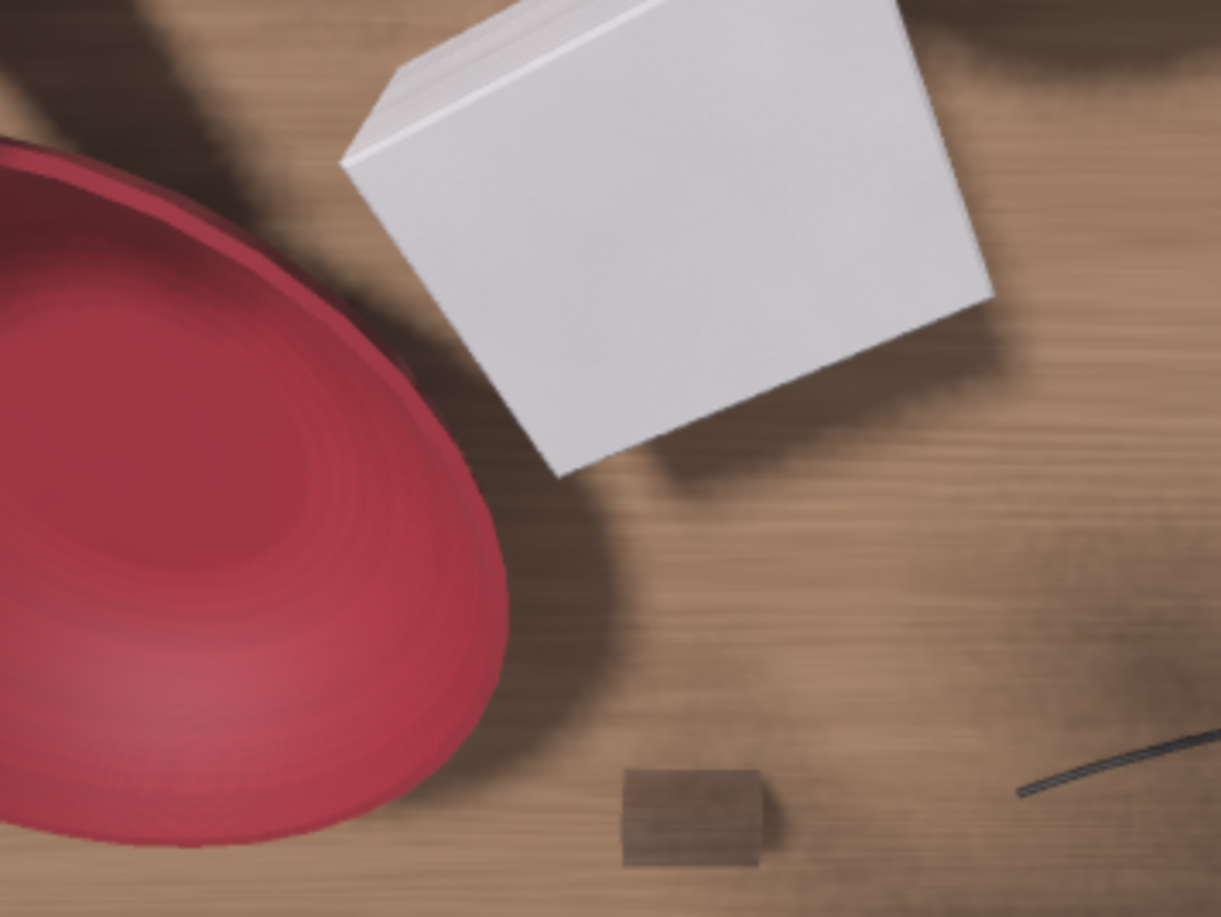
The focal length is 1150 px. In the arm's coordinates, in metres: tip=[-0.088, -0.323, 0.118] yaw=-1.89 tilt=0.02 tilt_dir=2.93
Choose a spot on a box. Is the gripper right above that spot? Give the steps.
Box: pixel (672, 189)
Where the gripper would land: (606, 180)
Gap right in the image ≈ 0.009 m
Gap up in the image ≈ -0.001 m
Image right, in the arm's axes = (cos(yaw), sin(yaw)) = (cos(-1.89), sin(-1.89)) = (-0.314, -0.949)
Image up, in the arm's axes = (-sin(yaw), cos(yaw)) = (0.949, -0.314)
Move = gap right × image right + gap up × image up = 0.009 × (-0.314, -0.949) + (-0.001) × (0.949, -0.314) = (-0.004, -0.008) m
New position = tip + move = (-0.088, -0.323) + (-0.004, -0.008) = (-0.092, -0.331) m
Distance to move = √((-0.004)² + (-0.008)²) = 0.009 m
Lined up (within 0.02 m)? 0.009 < 0.02, so yes
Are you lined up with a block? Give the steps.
Block: pixel (692, 819)
Where the gripper would land: (606, 180)
Gap right in the image ≈ 0.008 m
Gap up in the image ≈ -0.176 m
Image right, in the arm's axes = (cos(yaw), sin(yaw)) = (cos(-1.89), sin(-1.89)) = (-0.314, -0.949)
Image up, in the arm's axes = (-sin(yaw), cos(yaw)) = (0.949, -0.314)
Move = gap right × image right + gap up × image up = 0.008 × (-0.314, -0.949) + (-0.176) × (0.949, -0.314) = (-0.170, 0.048) m
New position = tip + move = (-0.088, -0.323) + (-0.170, 0.048) = (-0.258, -0.275) m
Distance to move = √((-0.170)² + 0.048²) = 0.177 m
Lined up (within 0.02 m)? 0.177 ≥ 0.02, so no
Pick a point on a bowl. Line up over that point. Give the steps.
Bowl: pixel (145, 514)
Where the gripper would land: (606, 180)
Gap right in the image ≈ -0.106 m
Gap up in the image ≈ -0.086 m
Image right, in the arm's axes = (cos(yaw), sin(yaw)) = (cos(-1.89), sin(-1.89)) = (-0.314, -0.949)
Image up, in the arm's axes = (-sin(yaw), cos(yaw)) = (0.949, -0.314)
Move = gap right × image right + gap up × image up = -0.106 × (-0.314, -0.949) + (-0.086) × (0.949, -0.314) = (-0.048, 0.128) m
New position = tip + move = (-0.088, -0.323) + (-0.048, 0.128) = (-0.136, -0.195) m
Distance to move = √((-0.048)² + 0.128²) = 0.137 m
Lined up to begin with (within 0.02 m)? 0.137 ≥ 0.02, so no
